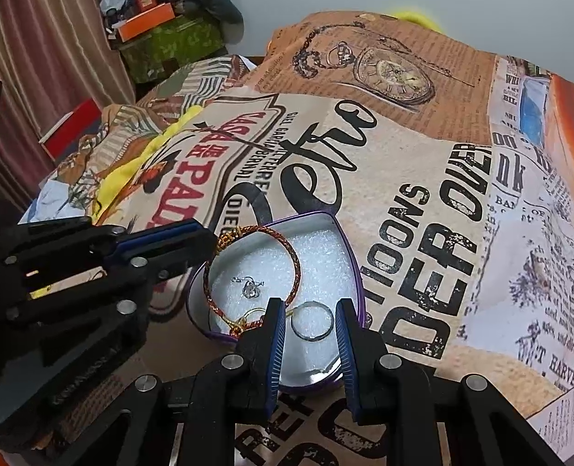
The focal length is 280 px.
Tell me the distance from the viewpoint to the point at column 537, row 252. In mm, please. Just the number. 145
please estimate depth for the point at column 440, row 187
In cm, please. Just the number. 19
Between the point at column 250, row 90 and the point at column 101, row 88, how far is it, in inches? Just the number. 59
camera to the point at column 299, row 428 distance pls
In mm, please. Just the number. 117
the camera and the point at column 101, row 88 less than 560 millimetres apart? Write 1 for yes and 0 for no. 0
